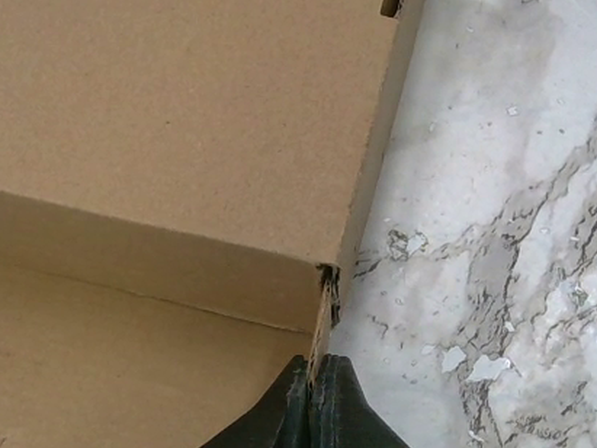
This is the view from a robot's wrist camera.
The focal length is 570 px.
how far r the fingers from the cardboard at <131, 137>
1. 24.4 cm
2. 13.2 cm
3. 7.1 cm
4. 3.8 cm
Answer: 3
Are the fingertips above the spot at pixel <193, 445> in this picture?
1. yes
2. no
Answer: 1
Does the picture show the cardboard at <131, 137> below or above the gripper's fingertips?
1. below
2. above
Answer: 2
